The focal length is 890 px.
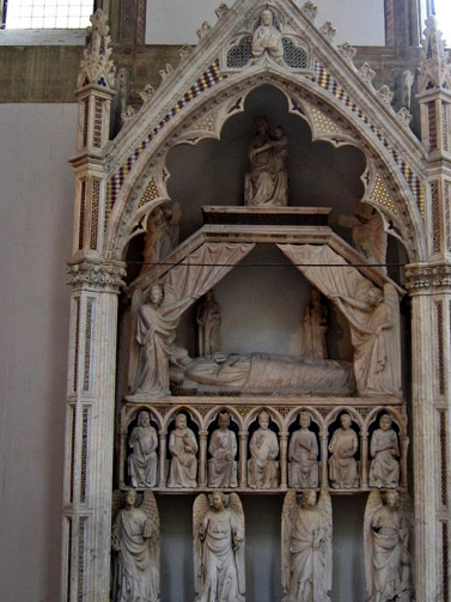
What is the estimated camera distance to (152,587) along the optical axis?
24.2ft

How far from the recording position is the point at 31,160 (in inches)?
346

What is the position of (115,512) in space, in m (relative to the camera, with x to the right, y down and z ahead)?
(-0.91, 1.76, 7.47)

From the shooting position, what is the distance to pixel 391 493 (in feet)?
24.3

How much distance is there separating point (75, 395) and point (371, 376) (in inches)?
98.8

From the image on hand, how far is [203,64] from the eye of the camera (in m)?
7.57

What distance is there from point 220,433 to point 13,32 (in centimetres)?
506

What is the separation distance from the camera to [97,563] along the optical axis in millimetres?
7078

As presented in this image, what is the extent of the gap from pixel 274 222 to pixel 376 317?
126 centimetres

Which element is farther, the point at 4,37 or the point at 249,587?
the point at 4,37

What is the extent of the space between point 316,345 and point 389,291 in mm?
971

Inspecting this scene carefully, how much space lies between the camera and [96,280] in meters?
7.28

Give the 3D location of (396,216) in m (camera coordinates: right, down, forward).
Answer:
(1.46, -0.72, 7.49)

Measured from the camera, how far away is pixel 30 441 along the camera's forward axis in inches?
327

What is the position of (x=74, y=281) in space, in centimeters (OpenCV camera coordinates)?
(-123, -16, 731)

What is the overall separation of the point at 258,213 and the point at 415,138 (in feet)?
5.06

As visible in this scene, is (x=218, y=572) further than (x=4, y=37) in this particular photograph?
No

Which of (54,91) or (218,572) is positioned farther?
(54,91)

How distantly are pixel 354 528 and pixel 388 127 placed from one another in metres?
3.61

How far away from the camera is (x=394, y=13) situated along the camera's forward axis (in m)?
8.97

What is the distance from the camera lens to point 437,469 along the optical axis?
23.2 ft
